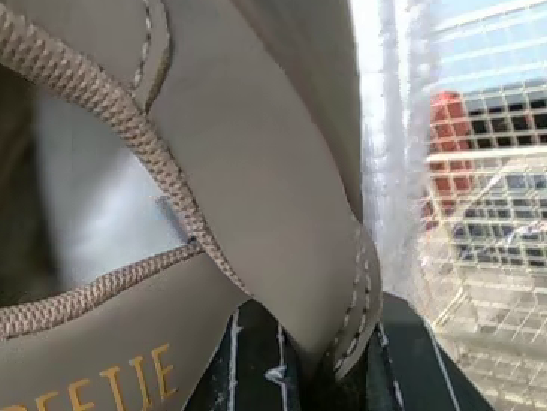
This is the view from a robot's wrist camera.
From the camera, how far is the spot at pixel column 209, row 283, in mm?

84

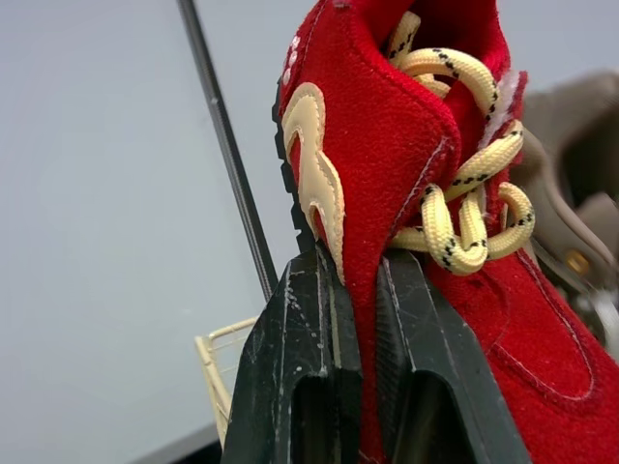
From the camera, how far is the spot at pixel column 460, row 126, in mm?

79

